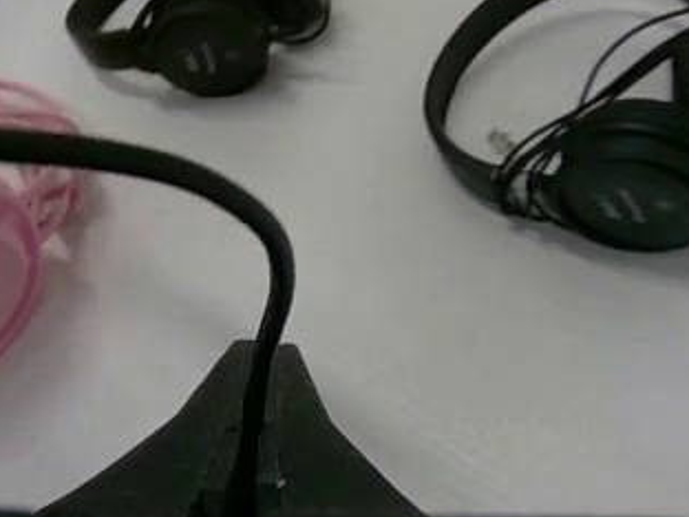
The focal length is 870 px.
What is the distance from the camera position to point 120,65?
0.49 meters

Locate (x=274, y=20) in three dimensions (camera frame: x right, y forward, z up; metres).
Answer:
(-0.039, 0.483, 0.133)

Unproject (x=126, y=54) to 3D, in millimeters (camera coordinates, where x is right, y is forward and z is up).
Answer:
(-123, 481, 115)

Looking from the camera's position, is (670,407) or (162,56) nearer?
(670,407)

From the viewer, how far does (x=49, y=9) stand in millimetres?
585

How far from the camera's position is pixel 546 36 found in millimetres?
471

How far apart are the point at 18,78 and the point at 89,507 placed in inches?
20.70

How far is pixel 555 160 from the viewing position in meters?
0.38

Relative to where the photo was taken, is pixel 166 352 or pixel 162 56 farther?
pixel 162 56

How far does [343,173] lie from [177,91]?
0.425 feet

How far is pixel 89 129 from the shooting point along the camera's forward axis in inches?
19.87

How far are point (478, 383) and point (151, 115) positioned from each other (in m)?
0.26

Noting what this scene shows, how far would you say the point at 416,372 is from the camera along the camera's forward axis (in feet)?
1.22

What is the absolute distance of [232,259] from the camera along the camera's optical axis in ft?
1.40

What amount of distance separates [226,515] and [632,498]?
280mm

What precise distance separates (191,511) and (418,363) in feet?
0.99

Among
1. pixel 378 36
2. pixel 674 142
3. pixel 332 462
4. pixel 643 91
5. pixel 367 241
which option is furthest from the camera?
pixel 378 36

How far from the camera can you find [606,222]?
14.57 inches

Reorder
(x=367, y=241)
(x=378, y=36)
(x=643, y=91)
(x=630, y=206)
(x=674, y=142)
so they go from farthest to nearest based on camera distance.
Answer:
(x=378, y=36) > (x=367, y=241) > (x=643, y=91) > (x=630, y=206) > (x=674, y=142)

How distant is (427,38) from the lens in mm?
489

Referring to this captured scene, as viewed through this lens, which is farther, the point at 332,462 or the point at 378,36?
the point at 378,36

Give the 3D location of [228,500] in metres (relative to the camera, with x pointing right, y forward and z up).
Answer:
(-0.011, 0.081, -0.023)

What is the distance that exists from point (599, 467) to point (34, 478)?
239mm
